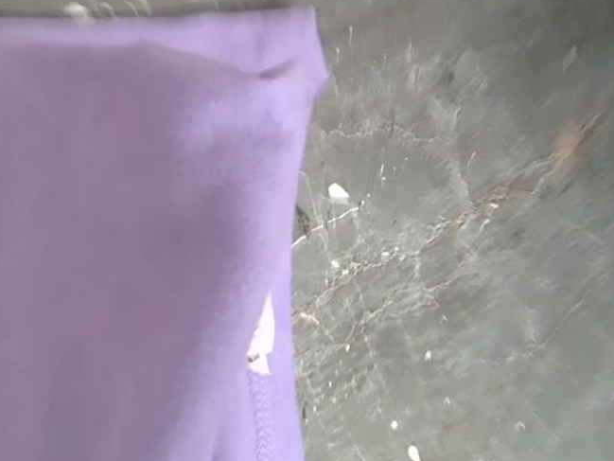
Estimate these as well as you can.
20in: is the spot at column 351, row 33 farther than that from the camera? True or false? false
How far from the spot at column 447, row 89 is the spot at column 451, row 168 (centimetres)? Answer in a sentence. The real-world distance between the spot at column 451, row 168 and the spot at column 447, row 89 is approximately 3.2cm.
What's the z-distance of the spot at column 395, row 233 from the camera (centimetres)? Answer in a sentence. The depth of the spot at column 395, row 233 is 28.7cm.
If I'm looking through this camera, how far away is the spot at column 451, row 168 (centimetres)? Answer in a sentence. The range from the camera to the spot at column 451, row 168 is 30.3cm.
